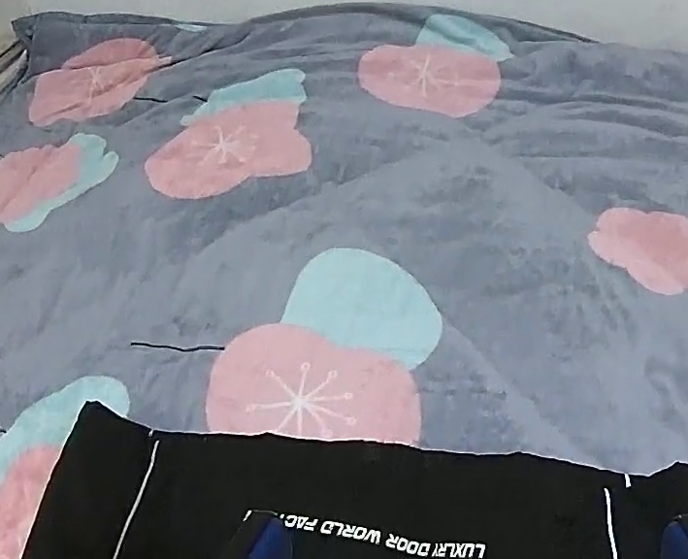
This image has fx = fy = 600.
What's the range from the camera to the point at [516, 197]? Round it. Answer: roughly 23 inches
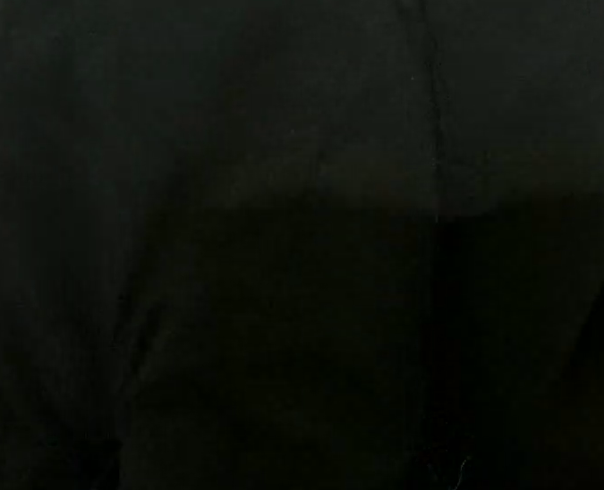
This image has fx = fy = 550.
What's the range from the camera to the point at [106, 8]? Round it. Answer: roughly 5 inches
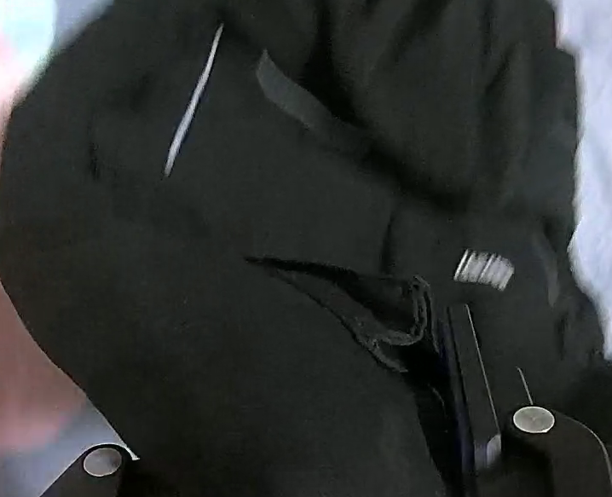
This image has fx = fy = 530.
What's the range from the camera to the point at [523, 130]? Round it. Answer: roughly 15 inches
